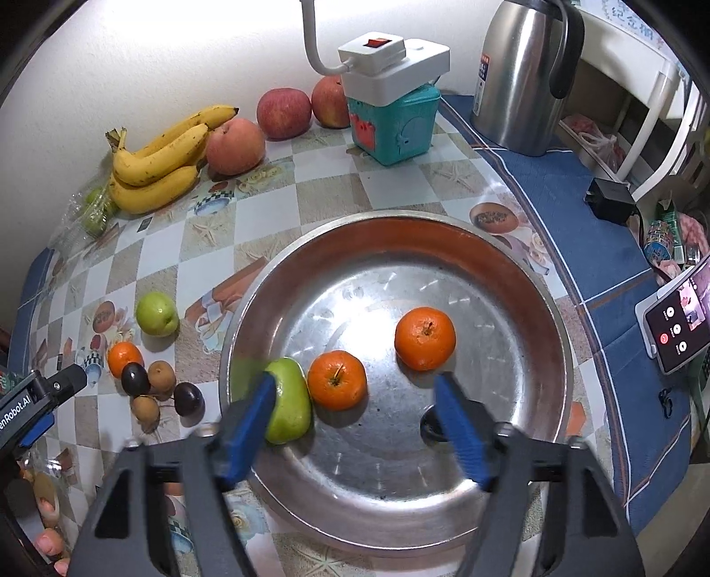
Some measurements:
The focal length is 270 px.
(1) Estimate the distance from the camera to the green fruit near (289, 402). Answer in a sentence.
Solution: The z-distance from the camera to the green fruit near (289, 402) is 15.2 centimetres.
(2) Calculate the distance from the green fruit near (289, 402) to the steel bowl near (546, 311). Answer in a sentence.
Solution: The 3D distance between the green fruit near (289, 402) and the steel bowl near (546, 311) comes to 18.5 centimetres.
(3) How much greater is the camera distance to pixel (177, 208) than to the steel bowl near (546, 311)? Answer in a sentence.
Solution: The difference in camera distance, pixel (177, 208) minus the steel bowl near (546, 311), is 11.5 centimetres.
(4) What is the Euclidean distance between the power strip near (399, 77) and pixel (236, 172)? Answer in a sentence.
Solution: The distance from the power strip near (399, 77) to pixel (236, 172) is 21.4 centimetres.
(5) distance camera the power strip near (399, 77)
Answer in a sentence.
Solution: Relative to the camera, the power strip near (399, 77) sits at a depth of 16.7 centimetres.
